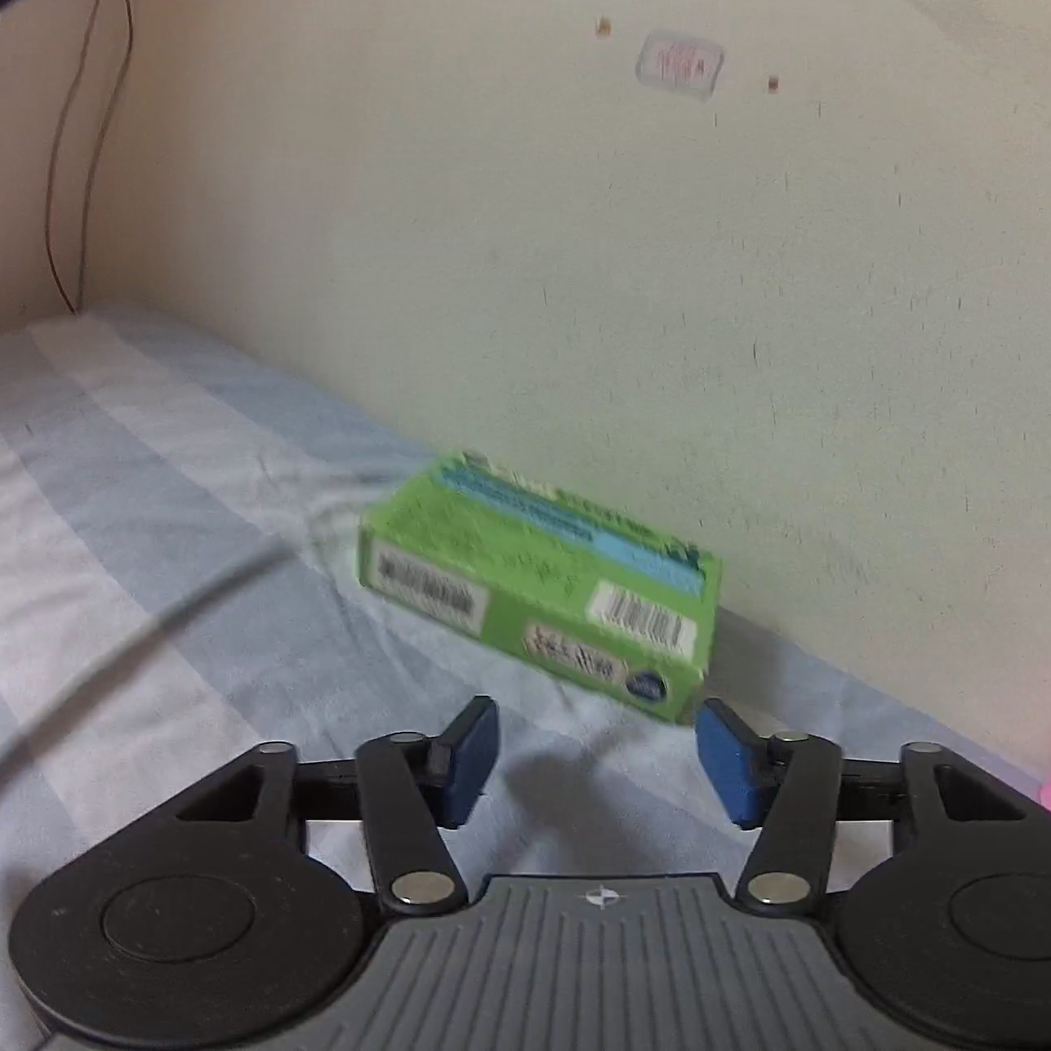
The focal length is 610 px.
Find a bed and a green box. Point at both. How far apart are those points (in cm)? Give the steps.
Bed: at (150, 511), depth: about 20.0 cm
Green box: at (545, 585), depth: about 20.9 cm
Gap across the image: about 17.2 cm
Depth gap = 20.9 - 20.0 = 0.9 cm
Distance = sqrt(gap across the image^2 + depth gap^2) = sqrt(17.2^2 + 0.9^2) = 17.2 cm
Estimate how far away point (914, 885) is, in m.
0.053
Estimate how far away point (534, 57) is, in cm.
20.5
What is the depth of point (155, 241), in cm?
33.7
